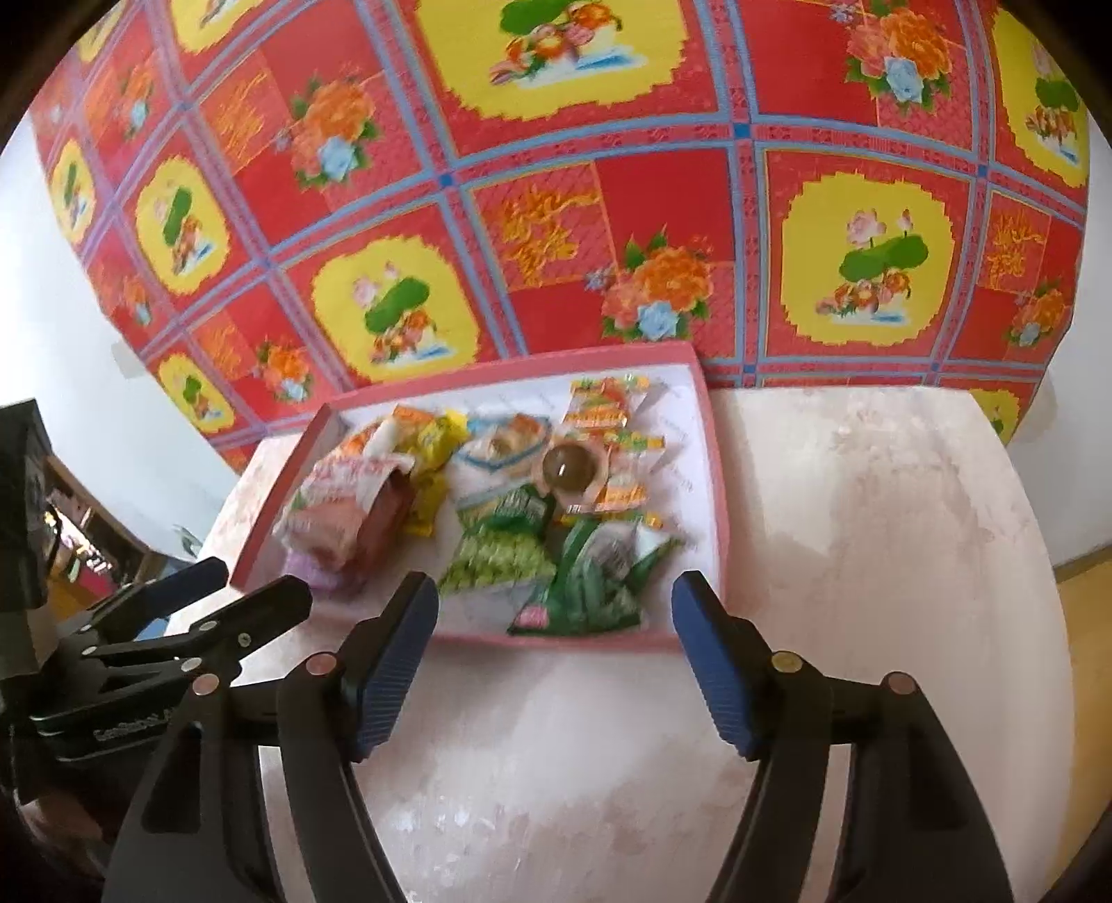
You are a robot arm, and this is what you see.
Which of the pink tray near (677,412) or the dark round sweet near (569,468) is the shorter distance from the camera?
Looks like the dark round sweet.
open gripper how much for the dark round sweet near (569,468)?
That'd be about 2.6 centimeters.
